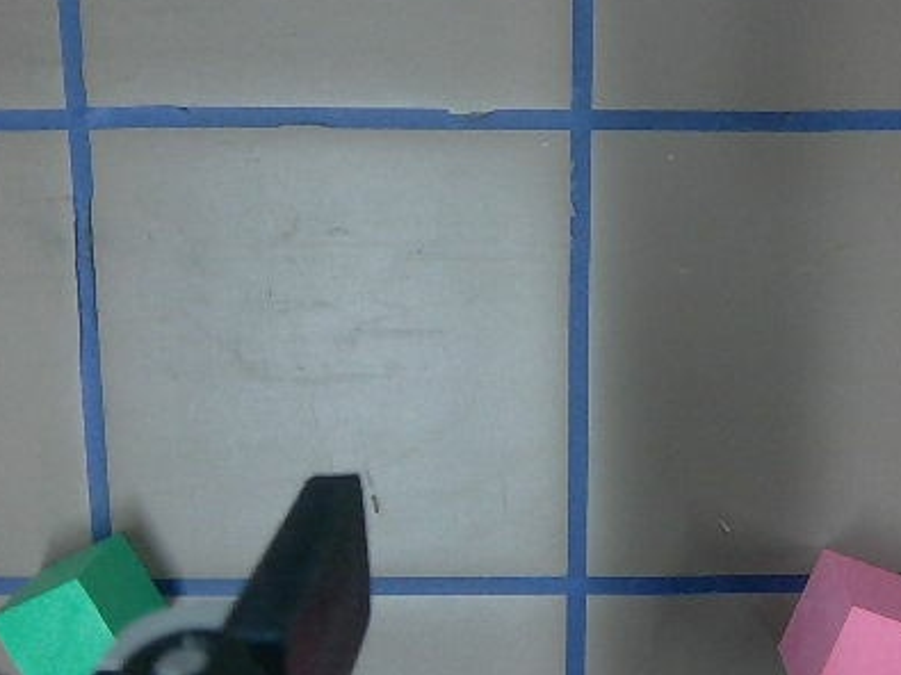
### Turn this picture upside down. Is the pink cube seen at (874, 651) then on the right or left of the green cube seen at (65, 621)?
left

### A person stands opposite the camera, facing it. Is 'reach left from the pink cube seen at (874, 651)' the right advice for getting the green cube seen at (65, 621)?
no

